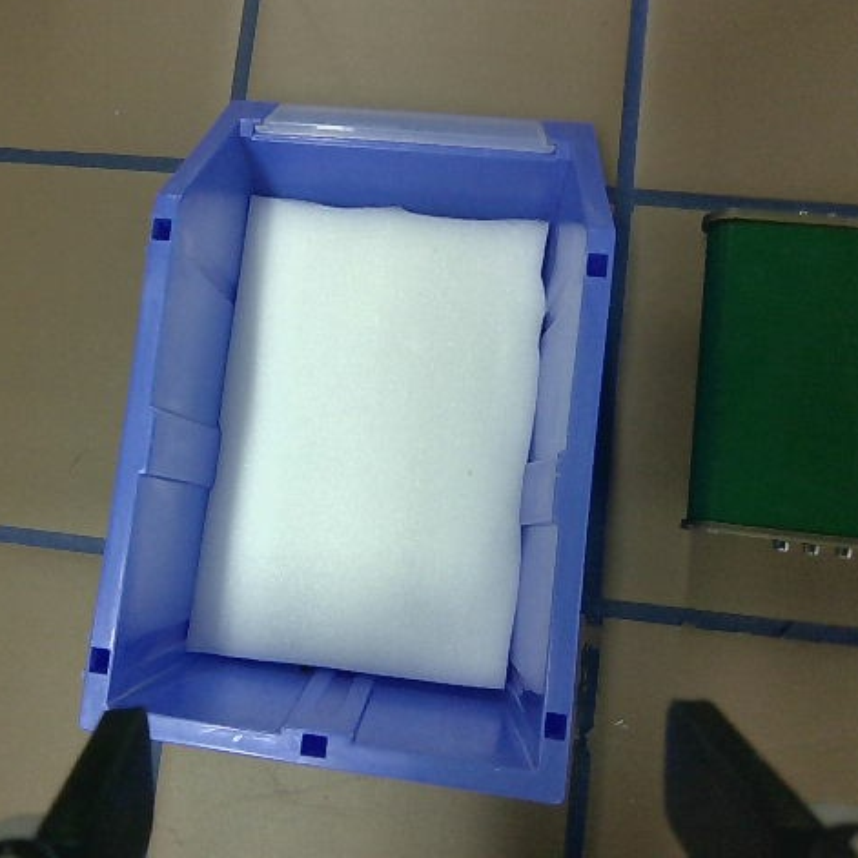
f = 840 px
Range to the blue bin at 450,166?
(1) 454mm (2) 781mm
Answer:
(1)
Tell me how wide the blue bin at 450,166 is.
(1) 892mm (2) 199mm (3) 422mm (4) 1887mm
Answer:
(2)
